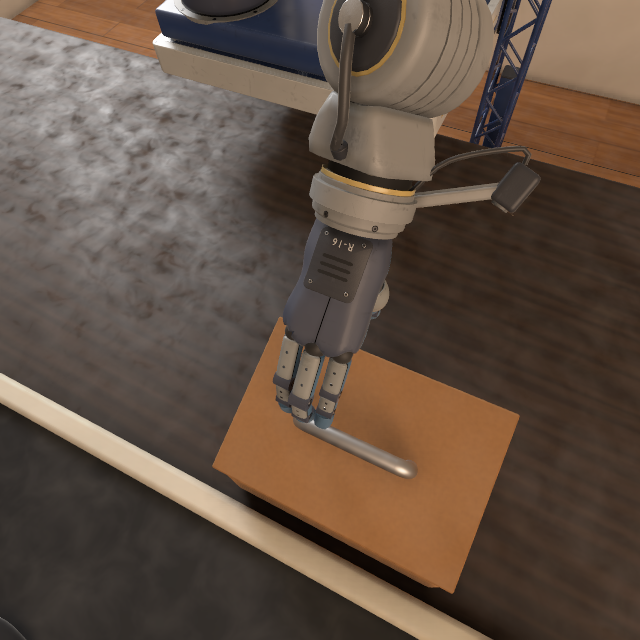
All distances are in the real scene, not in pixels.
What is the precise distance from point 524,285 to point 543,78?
5.990 ft

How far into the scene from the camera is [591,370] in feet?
1.921

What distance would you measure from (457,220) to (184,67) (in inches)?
18.79

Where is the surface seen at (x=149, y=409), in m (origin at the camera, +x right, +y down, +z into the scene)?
(-0.214, 0.113, 0.589)

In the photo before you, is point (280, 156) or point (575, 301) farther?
point (280, 156)

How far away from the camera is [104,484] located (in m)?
0.524

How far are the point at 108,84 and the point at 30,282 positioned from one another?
48.1 centimetres

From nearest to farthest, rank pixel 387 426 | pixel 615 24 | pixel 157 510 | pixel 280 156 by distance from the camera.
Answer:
pixel 387 426 → pixel 157 510 → pixel 280 156 → pixel 615 24

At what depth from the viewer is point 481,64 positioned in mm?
251

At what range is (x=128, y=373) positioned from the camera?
0.615 m

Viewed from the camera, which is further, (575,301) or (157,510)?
(575,301)

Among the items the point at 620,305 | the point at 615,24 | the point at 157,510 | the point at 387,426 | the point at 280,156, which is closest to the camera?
the point at 387,426

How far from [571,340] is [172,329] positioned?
532 mm

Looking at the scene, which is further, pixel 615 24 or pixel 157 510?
pixel 615 24

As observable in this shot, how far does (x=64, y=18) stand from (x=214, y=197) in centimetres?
254.4

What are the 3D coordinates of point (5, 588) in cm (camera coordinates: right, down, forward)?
(-32.1, 27.4, 47.7)

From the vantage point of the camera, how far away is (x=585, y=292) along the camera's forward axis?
25.29 inches

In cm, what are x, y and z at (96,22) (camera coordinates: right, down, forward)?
(-118.1, -157.2, 247.2)

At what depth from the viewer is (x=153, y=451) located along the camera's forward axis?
562 mm

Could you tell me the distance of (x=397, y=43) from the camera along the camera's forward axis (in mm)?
217

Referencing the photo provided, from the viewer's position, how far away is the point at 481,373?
0.591m

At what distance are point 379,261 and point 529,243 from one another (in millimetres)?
494

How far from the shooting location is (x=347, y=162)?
255mm
